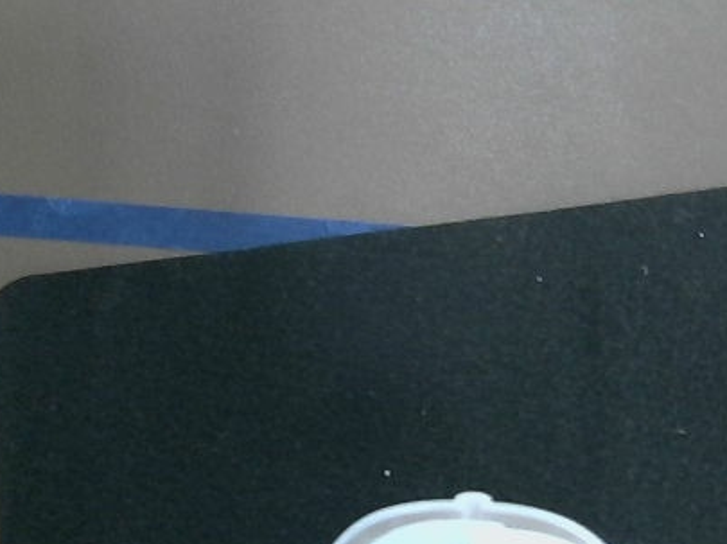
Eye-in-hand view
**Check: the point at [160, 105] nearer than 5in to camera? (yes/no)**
no

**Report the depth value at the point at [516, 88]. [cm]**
approximately 20.9cm

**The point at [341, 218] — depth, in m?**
approximately 0.198m

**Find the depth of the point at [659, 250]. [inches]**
approximately 7.8in

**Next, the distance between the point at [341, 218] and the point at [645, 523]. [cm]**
approximately 9.9cm

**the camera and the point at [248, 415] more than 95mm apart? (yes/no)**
yes

